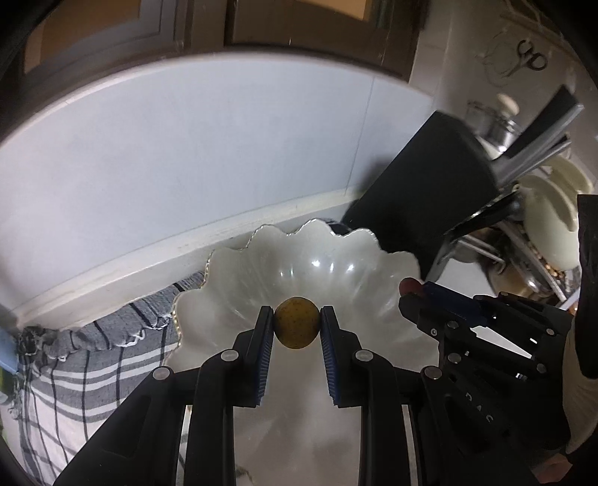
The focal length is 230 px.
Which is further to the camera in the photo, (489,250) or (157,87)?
(489,250)

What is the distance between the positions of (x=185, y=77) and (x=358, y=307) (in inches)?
11.78

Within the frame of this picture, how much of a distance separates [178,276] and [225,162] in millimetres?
150

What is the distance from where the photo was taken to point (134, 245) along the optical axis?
21.6cm

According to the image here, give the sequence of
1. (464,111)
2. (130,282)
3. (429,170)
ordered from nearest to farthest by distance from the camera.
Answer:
(429,170) → (130,282) → (464,111)

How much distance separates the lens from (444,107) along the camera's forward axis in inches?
12.36

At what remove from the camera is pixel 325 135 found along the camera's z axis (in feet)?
0.853

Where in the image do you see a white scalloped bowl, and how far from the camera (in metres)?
(239, 272), 0.235 metres

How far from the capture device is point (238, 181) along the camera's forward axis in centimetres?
24.5

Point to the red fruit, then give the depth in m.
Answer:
(409, 285), 0.151 m

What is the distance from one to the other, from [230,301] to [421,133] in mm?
270

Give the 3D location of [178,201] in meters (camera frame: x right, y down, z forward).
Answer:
(-0.125, -0.056, 0.218)

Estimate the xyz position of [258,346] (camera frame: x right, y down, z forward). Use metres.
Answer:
(-0.014, 0.035, 0.082)

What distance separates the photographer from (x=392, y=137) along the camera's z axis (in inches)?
12.81

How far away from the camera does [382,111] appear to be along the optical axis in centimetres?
27.3

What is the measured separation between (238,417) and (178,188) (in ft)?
0.748

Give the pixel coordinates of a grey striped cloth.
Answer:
(74, 359)

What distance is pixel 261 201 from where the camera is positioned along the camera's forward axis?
0.285 meters

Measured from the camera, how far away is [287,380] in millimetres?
203

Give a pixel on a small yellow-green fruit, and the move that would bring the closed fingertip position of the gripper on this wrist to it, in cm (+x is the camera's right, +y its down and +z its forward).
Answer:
(297, 328), offset (0.1, 0.0, -2.5)

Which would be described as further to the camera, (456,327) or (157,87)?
(157,87)
